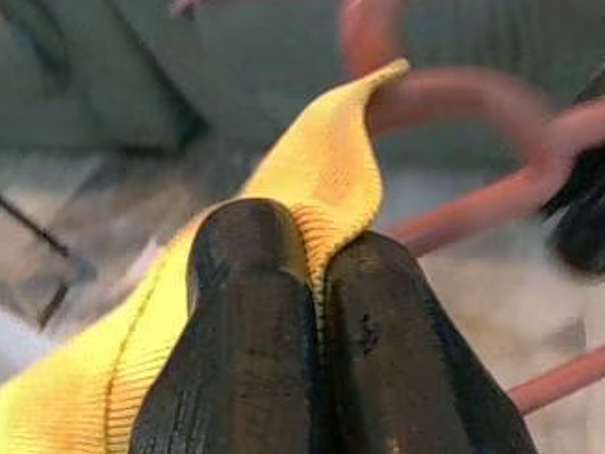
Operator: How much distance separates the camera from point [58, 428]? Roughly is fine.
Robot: As far as I can tell, point [58, 428] is 10 cm from the camera.
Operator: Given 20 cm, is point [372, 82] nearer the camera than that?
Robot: yes
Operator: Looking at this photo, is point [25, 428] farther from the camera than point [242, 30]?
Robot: no
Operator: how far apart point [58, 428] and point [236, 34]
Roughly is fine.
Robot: Measured point to point, point [58, 428] and point [236, 34] are 94 cm apart.
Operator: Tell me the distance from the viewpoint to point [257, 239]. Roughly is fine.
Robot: Along the camera's viewing axis, point [257, 239] is 9 cm out.
